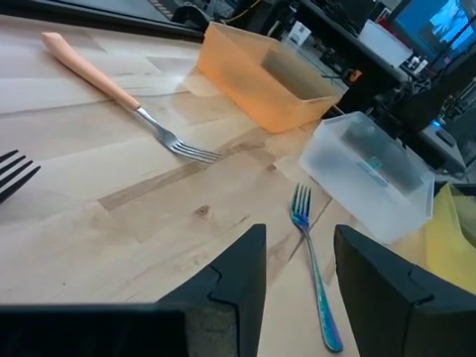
Input: Could you tell me the side and height adjustment to line the gripper up with the orange fork @ (x=117, y=89)? Measure in inches.
Output: 6.3 left; 1.3 up
Input: What's the depth to the orange fork @ (x=117, y=89)? Measure in inches.
Output: 12.1
